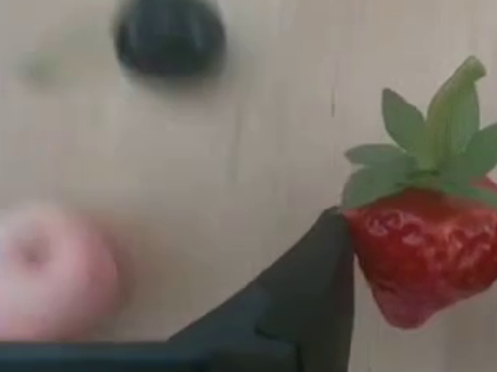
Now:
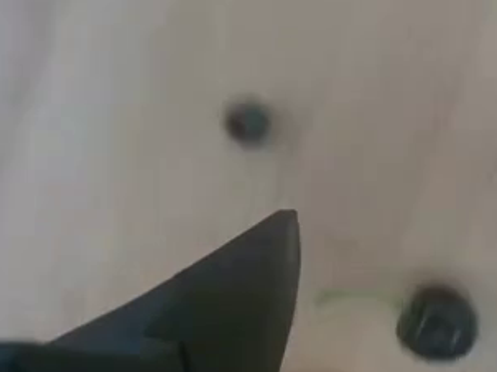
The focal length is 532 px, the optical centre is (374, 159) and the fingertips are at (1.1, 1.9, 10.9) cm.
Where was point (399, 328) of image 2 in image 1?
[117, 44]
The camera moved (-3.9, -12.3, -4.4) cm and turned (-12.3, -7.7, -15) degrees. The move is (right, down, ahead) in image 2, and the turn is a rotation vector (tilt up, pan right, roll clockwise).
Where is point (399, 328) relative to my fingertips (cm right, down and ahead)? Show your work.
In image 1: (117, 44)
Lens distortion: small
Without the rotation = (117, 44) rotated by (12.3, 7.7, 15) degrees = (236, -130)
Disparity in y = -130 − 328 = -458 px
Pixels from centre = -130 − 159 = -289 px
Depth = (focal length × move down − pixels from centre × move ahead) ÷ disparity = (532 × (-12.3) − (-289) × (-4.4)) ÷ (-458) = (-6543.6 − 1271.6) ÷ (-458) = -7815.2 ÷ (-458) = 17.1 cm
Right of the camera = (x − centre x) × depth ÷ focal length = (399 − 374) × 17.1 ÷ 532 = 0.8 cm
Down from the camera = (y − centre y) × depth ÷ focal length = (328 − 159) × 17.1 ÷ 532 = 5.4 cm
Offset = (right, down, depth) − fingertips = (0.8, 5.4, 17.1) − (1.1, 1.9, 10.9) = (-0.3, 3.5, 6.2) cm
Between the fingers? no
